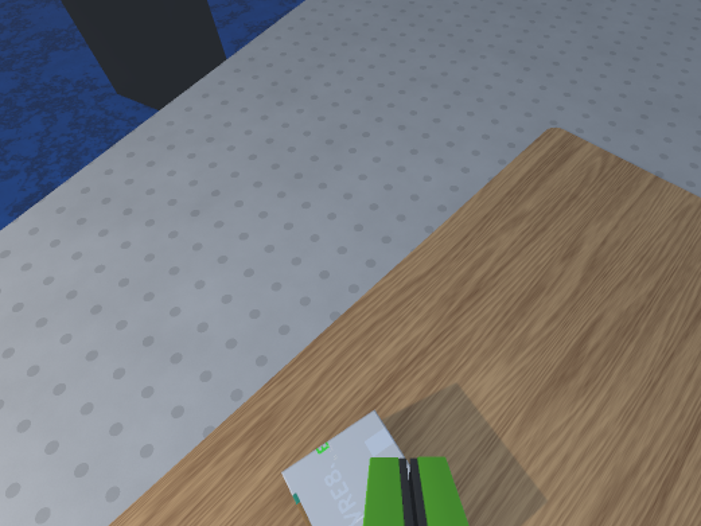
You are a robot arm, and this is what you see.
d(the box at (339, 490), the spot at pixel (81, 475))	164 mm
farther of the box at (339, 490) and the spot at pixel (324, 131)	The spot at pixel (324, 131)
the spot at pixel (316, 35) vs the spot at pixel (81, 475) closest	The spot at pixel (81, 475)
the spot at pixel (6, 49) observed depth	1742 mm
